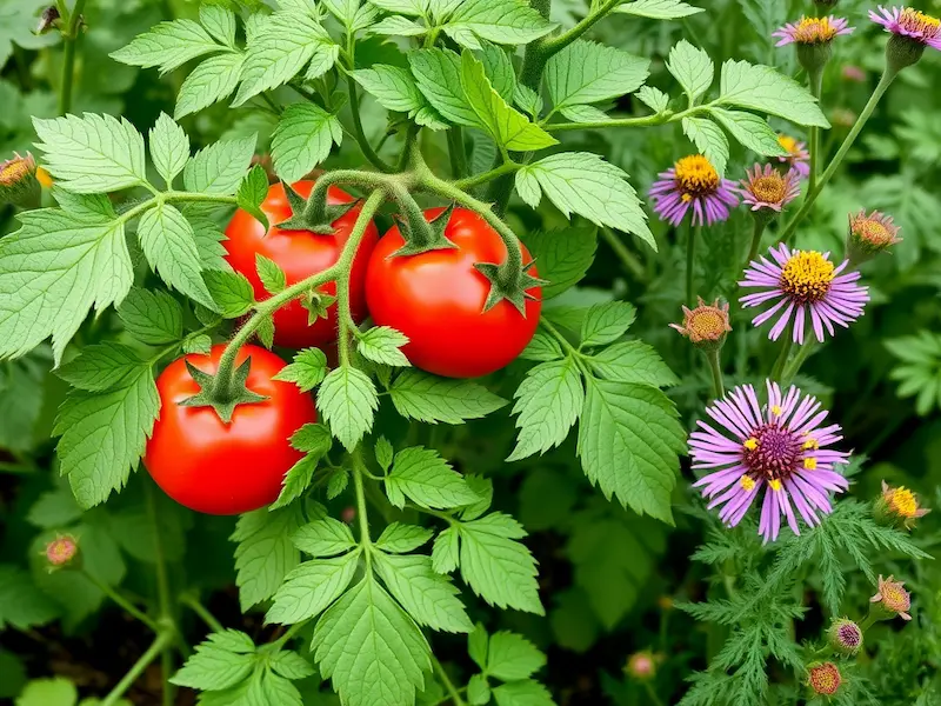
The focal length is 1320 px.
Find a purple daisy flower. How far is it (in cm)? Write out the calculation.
Position in the image: (768, 458)
Edges: (698, 424), (845, 490)
Apparent size = sqrt((845 - 698)^2 + (490 - 424)^2) = 161 px
True size: about 6.3 cm
Distance from the camera = focal length * true size / apparent size = 1320 * 6.3 / 161 = 51.7 cm
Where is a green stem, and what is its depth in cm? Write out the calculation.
Position in the image: (840, 153)
Edges: (782, 241), (893, 70)
Apparent size = sqrt((893 - 782)^2 + (241 - 70)^2) = 204 px
True size: about 8.7 cm
Distance from the camera = focal length * true size / apparent size = 1320 * 8.7 / 204 = 56.3 cm
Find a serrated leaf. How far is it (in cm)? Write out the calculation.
Position in the image: (631, 445)
Edges: (607, 380), (659, 519)
Apparent size = sqrt((659 - 607)^2 + (519 - 380)^2) = 148 px
True size: about 6.0 cm
Distance from the camera = focal length * true size / apparent size = 1320 * 6.0 / 148 = 53.5 cm
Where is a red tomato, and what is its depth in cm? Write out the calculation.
Position in the image: (451, 300)
Edges: (380, 239), (514, 357)
Apparent size = sqrt((514 - 380)^2 + (357 - 239)^2) = 179 px
True size: about 6.9 cm
Distance from the camera = focal length * true size / apparent size = 1320 * 6.9 / 179 = 50.9 cm
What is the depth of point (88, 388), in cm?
50.7
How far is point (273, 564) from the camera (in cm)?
53.3
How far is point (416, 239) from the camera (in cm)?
51.0
